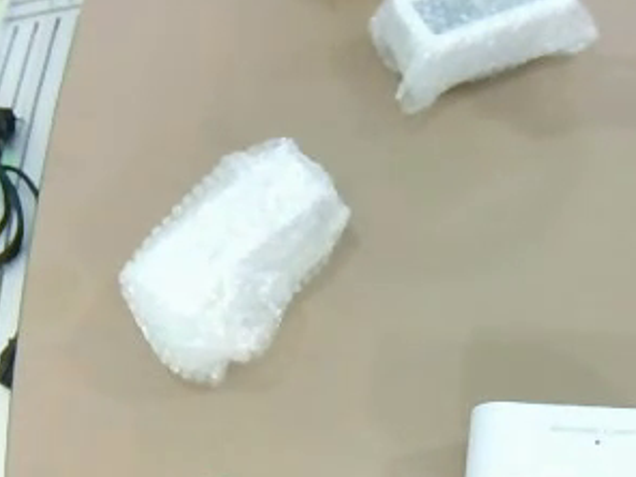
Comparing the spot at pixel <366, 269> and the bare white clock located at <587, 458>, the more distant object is the spot at pixel <366, 269>.
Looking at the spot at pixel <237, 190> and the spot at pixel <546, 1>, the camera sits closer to the spot at pixel <237, 190>.
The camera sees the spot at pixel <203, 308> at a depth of four hundred fifty millimetres.
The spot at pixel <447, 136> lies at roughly five hundred eighty-one millimetres from the camera.
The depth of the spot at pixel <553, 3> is five hundred sixty-five millimetres.
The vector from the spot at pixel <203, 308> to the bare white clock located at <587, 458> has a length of two hundred twenty-nine millimetres.
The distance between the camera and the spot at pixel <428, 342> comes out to five hundred two millimetres.
